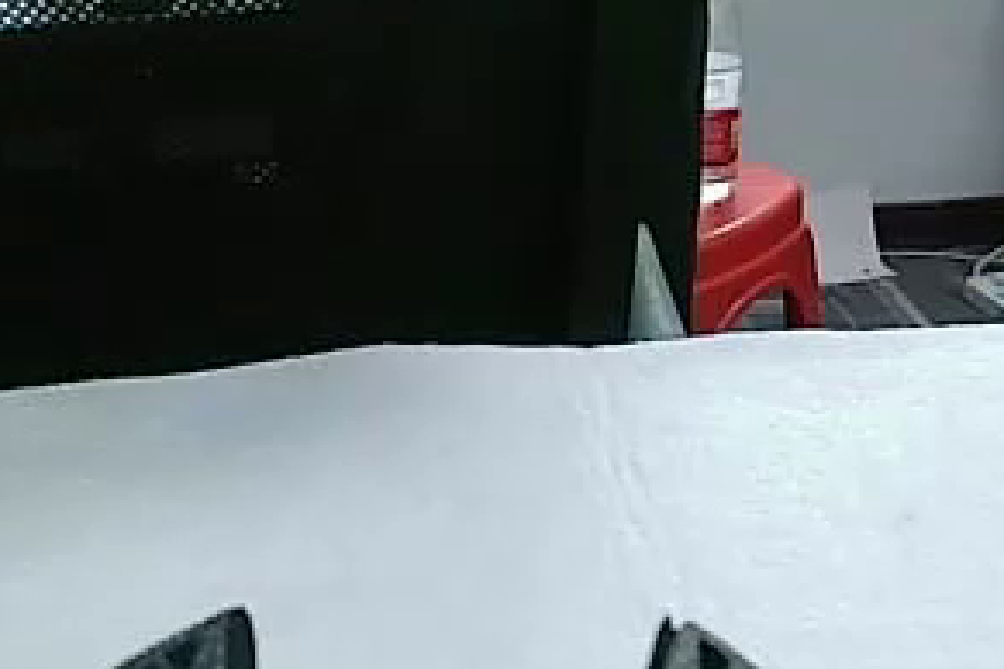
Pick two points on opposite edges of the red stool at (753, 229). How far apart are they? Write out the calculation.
Actual size ≈ 13.6 cm
Edge pixels: (749, 163), (758, 297)
Apparent size = √((758 - 749)² + (297 - 163)²) = 134 px
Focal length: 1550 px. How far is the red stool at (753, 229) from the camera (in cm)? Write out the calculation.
Distance = focal length × actual size / apparent size = 1550 × 13.6 / 134 = 157.3 cm
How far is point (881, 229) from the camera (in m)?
2.425
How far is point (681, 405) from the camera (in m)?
0.454
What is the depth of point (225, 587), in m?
0.391
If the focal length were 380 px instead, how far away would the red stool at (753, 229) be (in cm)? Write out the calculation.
Distance = focal length × actual size / apparent size = 380 × 13.6 / 134 = 38.6 cm
